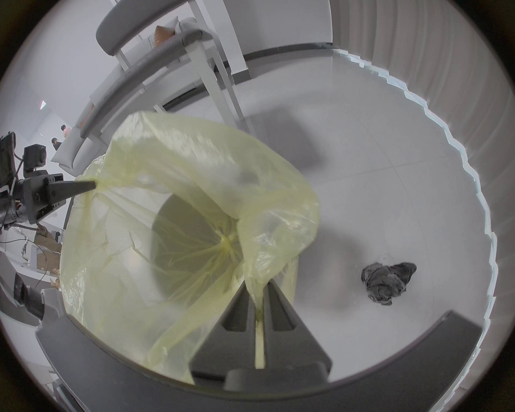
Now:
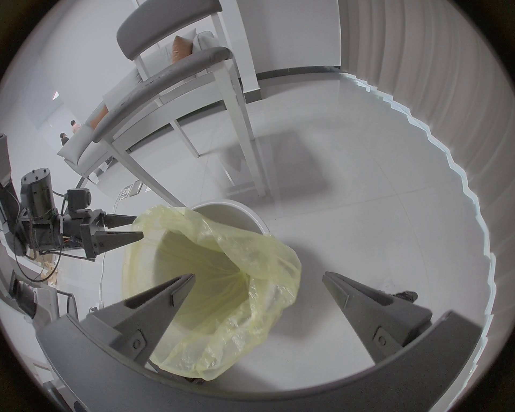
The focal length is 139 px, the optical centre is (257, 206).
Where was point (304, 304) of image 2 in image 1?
[299, 279]
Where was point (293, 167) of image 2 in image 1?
[284, 143]
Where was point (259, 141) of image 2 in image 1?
[250, 120]
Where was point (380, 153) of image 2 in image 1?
[374, 126]
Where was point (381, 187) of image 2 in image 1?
[376, 159]
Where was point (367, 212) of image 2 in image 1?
[361, 185]
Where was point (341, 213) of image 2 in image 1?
[334, 186]
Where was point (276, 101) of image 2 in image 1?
[265, 80]
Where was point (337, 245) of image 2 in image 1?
[331, 218]
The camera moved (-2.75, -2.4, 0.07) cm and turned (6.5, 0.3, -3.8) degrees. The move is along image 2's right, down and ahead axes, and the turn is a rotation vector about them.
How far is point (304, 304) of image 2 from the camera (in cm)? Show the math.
Match in image 1: (299, 279)
Lens distortion: too large to triangulate
Estimated depth ≈ 32.2 cm
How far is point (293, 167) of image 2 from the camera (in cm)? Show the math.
Match in image 1: (284, 143)
Lens distortion: small
Corrected for the turn = (284, 143) rotated by (-6.5, -0.3, 3.8) degrees = (286, 163)
Shift in x = 286 − 293 = -7 px, too small to triangulate
Estimated depth ≈ 55.5 cm
